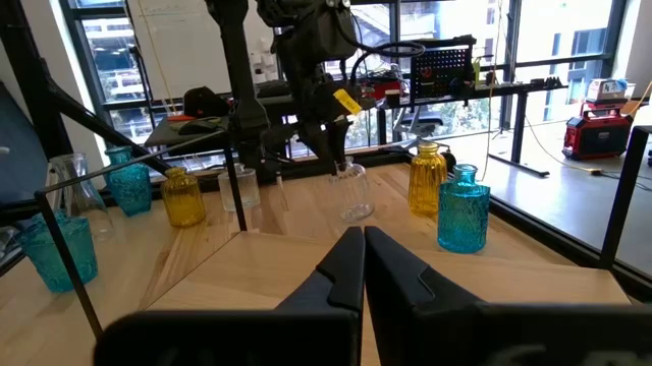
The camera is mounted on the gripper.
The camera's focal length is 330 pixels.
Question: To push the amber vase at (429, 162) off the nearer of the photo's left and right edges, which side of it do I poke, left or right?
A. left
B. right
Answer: A

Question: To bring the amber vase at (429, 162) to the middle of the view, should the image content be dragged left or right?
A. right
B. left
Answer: B

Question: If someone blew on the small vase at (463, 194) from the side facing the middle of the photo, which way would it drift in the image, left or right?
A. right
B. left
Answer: A

